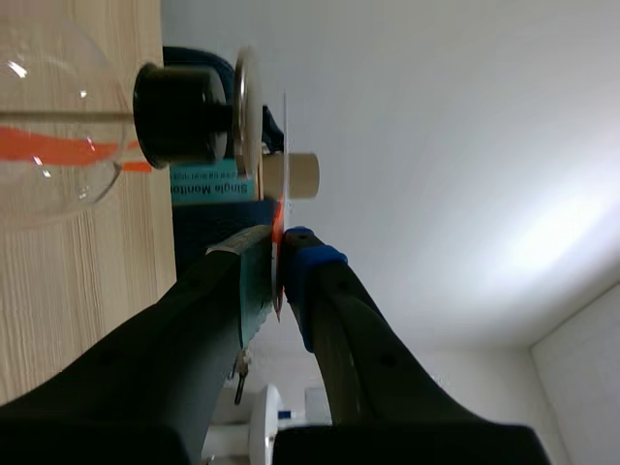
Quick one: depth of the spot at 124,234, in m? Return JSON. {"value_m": 0.364}
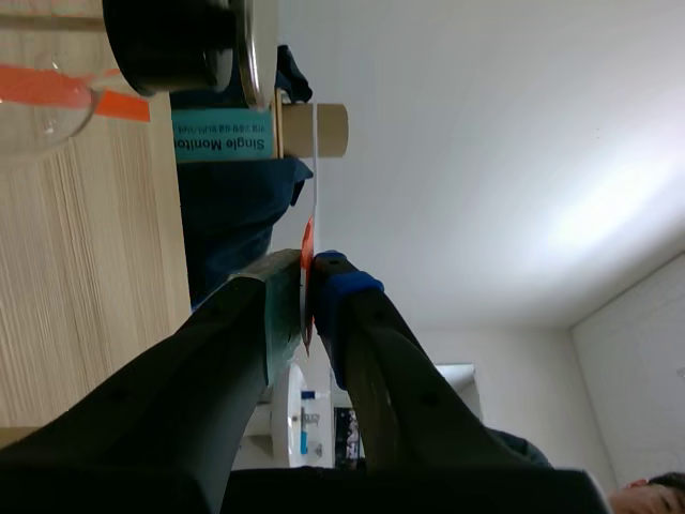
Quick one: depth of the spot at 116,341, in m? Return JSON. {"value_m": 0.334}
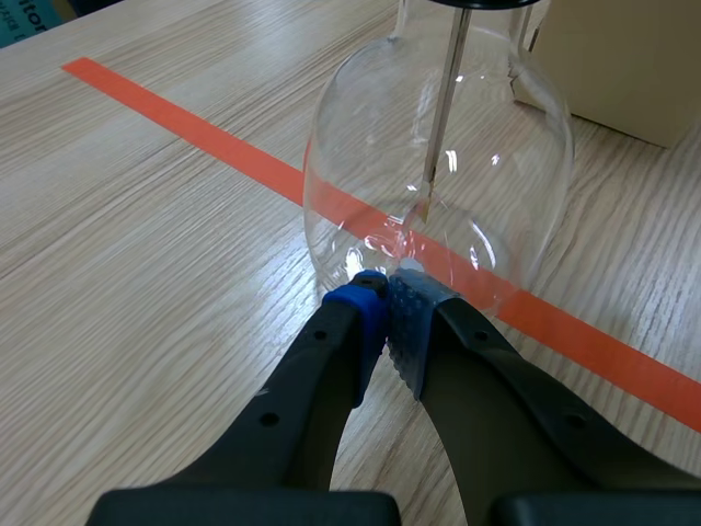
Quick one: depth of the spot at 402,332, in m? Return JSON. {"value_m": 0.119}
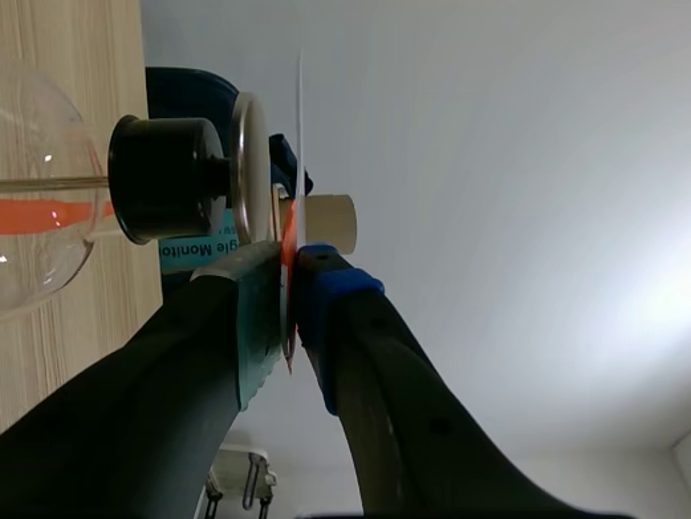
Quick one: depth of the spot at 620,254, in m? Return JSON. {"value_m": 1.333}
